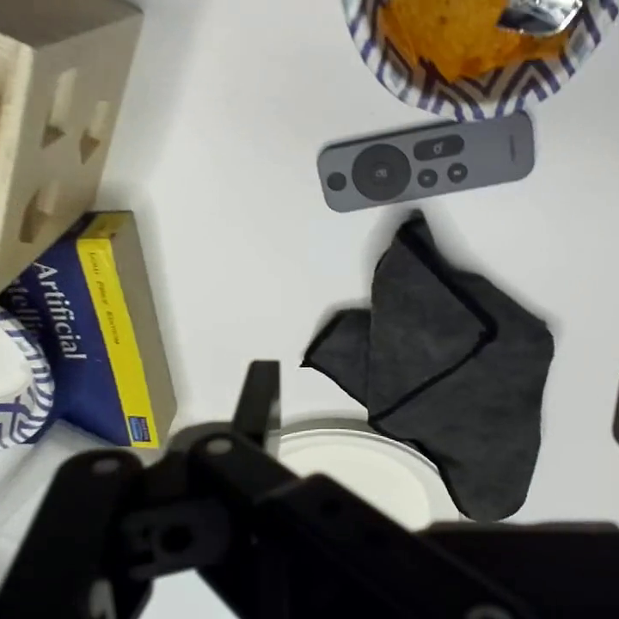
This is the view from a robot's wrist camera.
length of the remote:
14 cm
